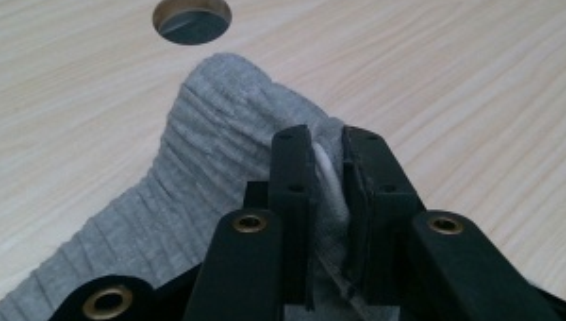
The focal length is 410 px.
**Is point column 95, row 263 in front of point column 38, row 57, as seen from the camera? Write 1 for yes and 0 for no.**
1

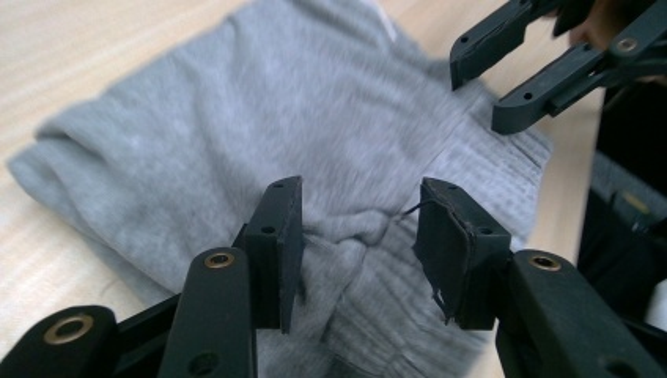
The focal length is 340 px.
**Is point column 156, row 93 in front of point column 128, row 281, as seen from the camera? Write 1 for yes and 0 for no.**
0

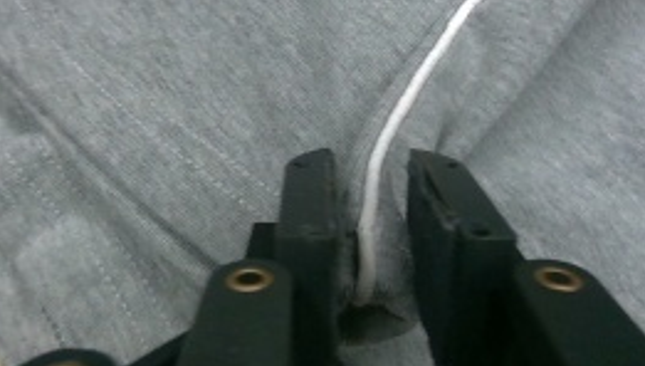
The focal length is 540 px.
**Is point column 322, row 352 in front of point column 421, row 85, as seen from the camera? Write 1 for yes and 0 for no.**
1

